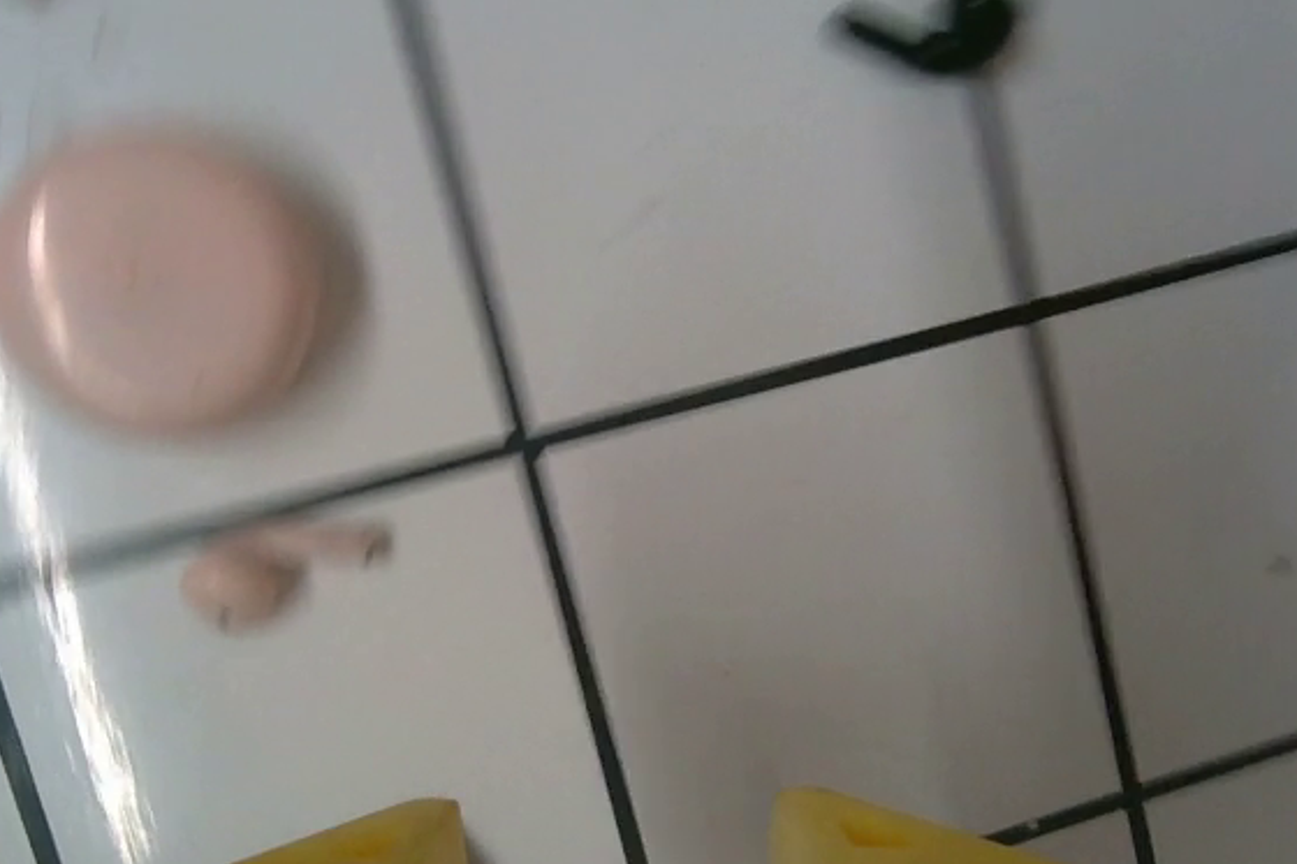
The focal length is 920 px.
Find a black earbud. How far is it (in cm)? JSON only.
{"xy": [978, 15], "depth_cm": 16.3}
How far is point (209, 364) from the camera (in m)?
0.15
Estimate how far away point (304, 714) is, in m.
0.16
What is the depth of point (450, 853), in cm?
8.3
